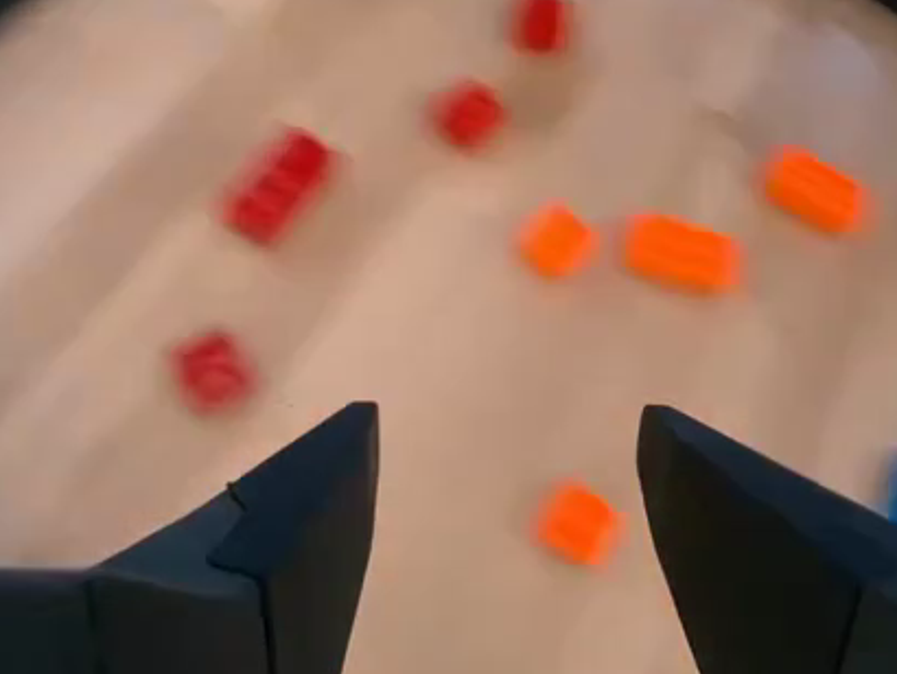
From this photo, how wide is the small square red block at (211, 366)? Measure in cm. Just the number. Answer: 3.1
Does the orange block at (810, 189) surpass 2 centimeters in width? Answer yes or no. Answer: Yes.
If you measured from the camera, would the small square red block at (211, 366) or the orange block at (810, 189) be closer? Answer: small square red block
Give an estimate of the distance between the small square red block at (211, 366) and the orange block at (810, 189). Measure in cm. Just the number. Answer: 38.9
